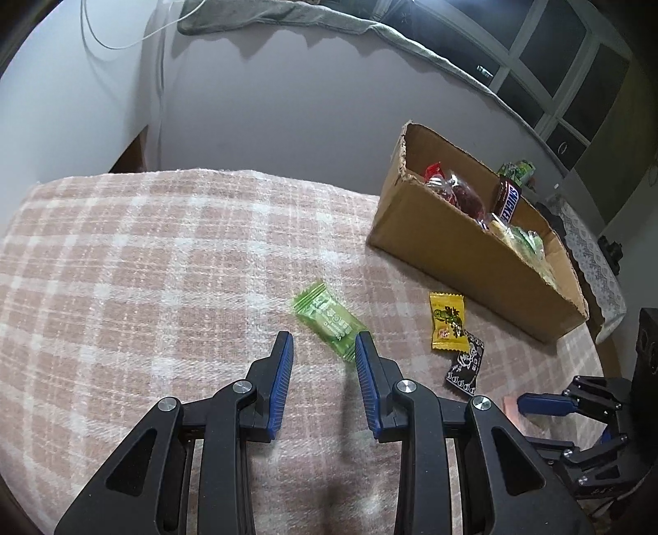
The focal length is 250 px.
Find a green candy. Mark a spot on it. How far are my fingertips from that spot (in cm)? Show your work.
Where the fingertips would meet: pixel (323, 340), depth ≈ 13.1 cm
Green candy: pixel (328, 320), depth ≈ 13.7 cm
Forward = object depth − fingertip depth = 13.7 − 13.1 = 0.6 cm
Right of the fingertips ≈ 0.2 cm
Down from the fingertips ≈ -1.0 cm
Straight-line distance = √(forward² + right² + down²) = √(0.6² + 0.2² + (-1.0)²) = 1.2 cm
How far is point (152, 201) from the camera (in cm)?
14.8
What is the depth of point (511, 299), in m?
0.170
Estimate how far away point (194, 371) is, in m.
0.104
